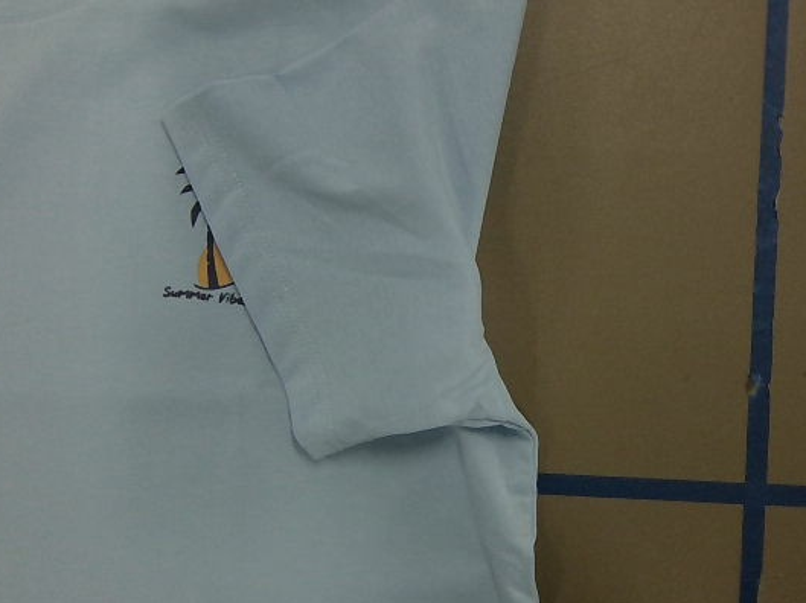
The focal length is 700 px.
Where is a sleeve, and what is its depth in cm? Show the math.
Position in the image: (337, 168)
Edge pixels: (347, 34), (390, 434)
Span in the image = sqrt((390 - 347)**2 + (434 - 34)**2) = 402 px
Actual span ~ 19.0 cm
Depth = focal length * actual span / span in the image = 700 * 19.0 / 402 = 33.1 cm
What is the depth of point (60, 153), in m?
0.33
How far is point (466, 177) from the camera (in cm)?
33.1
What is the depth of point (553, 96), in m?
0.33
